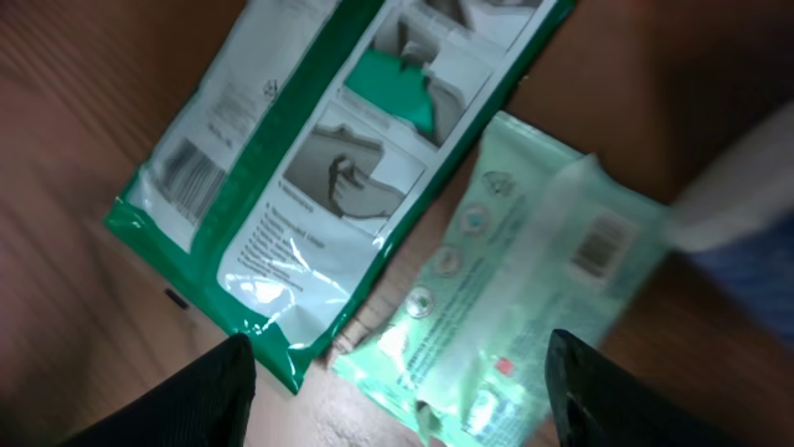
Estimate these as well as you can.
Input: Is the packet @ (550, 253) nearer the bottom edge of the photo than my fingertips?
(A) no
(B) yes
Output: A
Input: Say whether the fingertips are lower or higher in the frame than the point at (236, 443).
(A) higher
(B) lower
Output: A
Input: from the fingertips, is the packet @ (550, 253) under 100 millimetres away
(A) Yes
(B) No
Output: A
